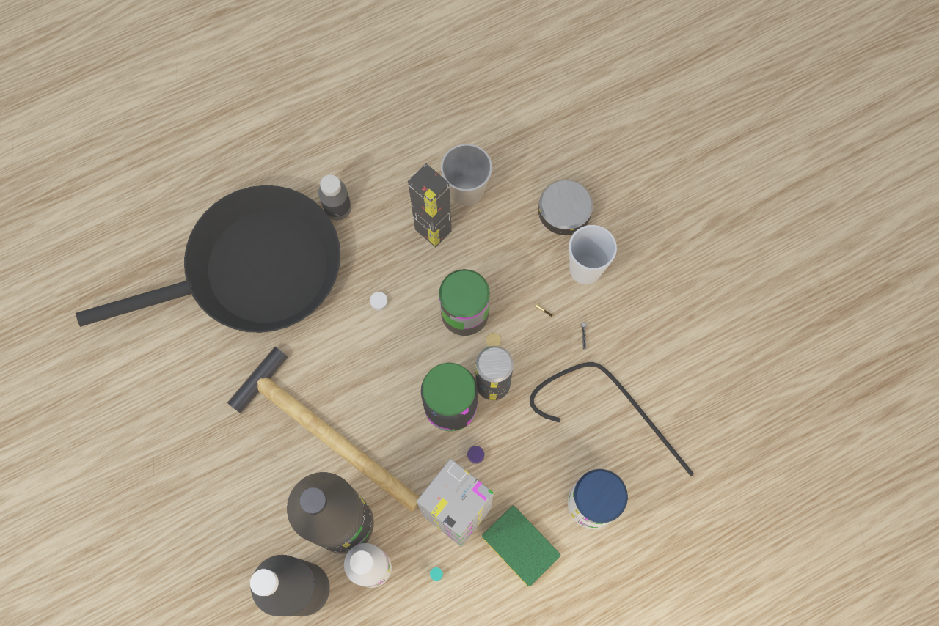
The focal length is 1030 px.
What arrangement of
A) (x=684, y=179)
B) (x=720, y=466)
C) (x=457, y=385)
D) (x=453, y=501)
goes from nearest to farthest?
1. (x=453, y=501)
2. (x=457, y=385)
3. (x=720, y=466)
4. (x=684, y=179)

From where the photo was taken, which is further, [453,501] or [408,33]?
[408,33]

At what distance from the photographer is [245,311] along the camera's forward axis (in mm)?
1604

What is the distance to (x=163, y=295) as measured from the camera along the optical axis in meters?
1.562

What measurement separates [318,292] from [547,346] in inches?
14.37

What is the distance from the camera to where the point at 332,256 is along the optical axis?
5.267 ft

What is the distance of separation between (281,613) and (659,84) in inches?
40.40

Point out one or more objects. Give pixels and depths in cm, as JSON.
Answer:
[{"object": "box", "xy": [455, 502], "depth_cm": 131.1}]

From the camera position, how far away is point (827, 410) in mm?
1562

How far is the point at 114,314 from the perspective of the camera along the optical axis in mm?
1545

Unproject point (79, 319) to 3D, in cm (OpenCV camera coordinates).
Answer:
(-57.6, 0.9, 152.8)

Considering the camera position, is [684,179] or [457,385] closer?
[457,385]

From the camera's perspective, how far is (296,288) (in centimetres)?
161.4

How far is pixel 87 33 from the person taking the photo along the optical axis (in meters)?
1.747

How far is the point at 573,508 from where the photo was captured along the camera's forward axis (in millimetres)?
1456

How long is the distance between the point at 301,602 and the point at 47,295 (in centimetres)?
67.5

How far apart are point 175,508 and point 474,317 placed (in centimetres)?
52.3

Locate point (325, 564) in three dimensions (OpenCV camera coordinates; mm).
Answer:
(-209, 366, 1499)
